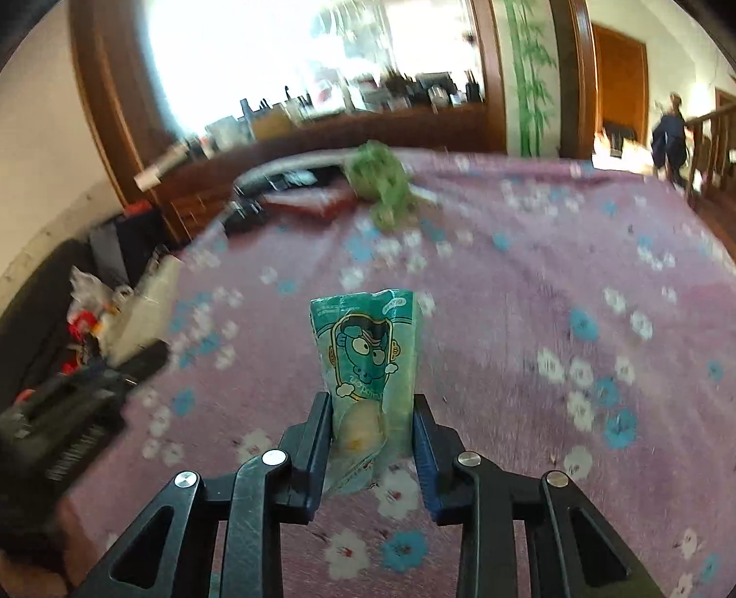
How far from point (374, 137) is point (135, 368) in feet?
2.24

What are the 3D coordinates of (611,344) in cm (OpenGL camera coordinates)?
(17.9, -2.8, -16.3)

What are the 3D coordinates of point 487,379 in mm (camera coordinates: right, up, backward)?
(75, -49, -170)

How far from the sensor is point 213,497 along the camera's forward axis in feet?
0.18

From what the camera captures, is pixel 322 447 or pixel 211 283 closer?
pixel 322 447

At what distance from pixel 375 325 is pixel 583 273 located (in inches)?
8.86

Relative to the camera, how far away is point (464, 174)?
1.358 feet

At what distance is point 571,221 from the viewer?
29.1 centimetres

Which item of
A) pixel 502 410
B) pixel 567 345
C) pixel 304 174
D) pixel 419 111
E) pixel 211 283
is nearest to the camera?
pixel 502 410

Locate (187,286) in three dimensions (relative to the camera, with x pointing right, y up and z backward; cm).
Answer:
(-22.5, 2.0, -32.3)

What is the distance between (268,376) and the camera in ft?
0.67

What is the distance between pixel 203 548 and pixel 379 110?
2.499 ft

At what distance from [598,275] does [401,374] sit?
23.8cm

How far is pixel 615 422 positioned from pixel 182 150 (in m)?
1.20

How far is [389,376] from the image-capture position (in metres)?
0.10

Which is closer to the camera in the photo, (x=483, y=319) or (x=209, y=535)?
(x=209, y=535)

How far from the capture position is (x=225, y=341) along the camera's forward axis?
23.8 cm

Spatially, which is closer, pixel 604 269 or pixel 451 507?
pixel 451 507

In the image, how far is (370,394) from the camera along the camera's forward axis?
0.336 ft

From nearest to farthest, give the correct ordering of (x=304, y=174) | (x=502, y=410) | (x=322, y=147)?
(x=502, y=410) → (x=304, y=174) → (x=322, y=147)

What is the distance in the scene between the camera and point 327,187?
0.46 meters

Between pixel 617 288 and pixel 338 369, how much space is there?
0.848 feet

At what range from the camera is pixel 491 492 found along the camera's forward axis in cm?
5.7
